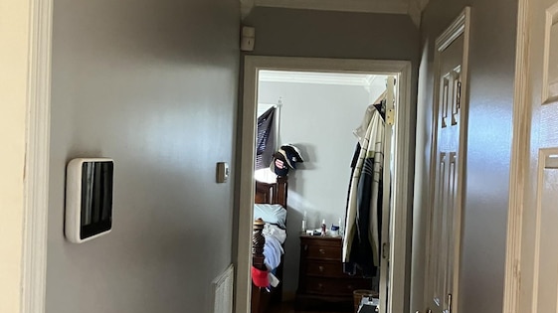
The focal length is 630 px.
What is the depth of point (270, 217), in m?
6.297
